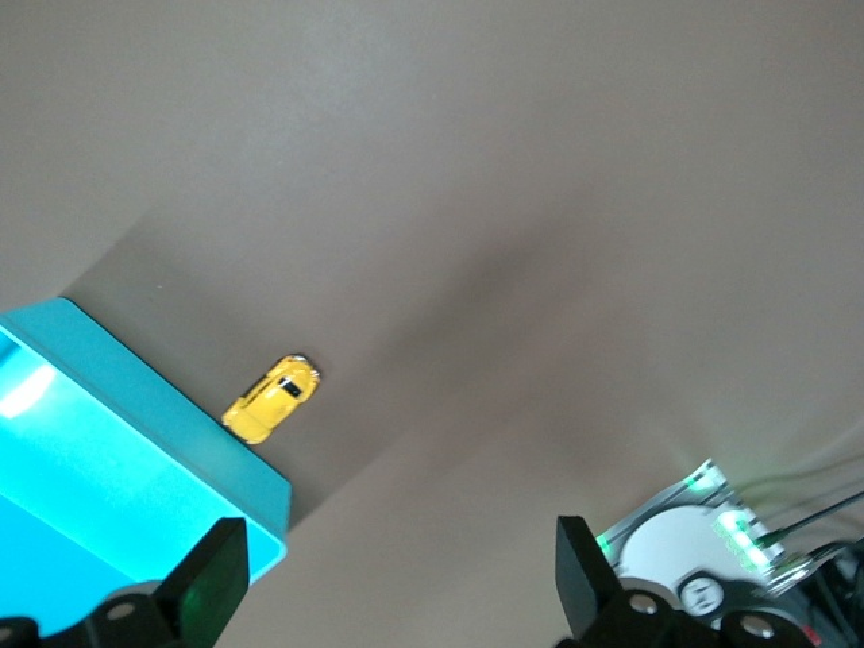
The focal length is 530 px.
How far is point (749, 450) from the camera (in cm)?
64.3
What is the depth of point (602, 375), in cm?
58.6
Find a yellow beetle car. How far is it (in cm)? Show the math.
Location: (272, 398)
Opposite edges: (236, 434), (310, 363)
Size in the image = sqrt((310 - 236)^2 + (434 - 363)^2) = 103 px
Physical size ≈ 10.7 cm
Distance = focal length * physical size / size in the image = 530 * 10.7 / 103 = 55.1 cm
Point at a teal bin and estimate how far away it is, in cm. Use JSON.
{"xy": [122, 393], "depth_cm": 45.4}
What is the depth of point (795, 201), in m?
0.541
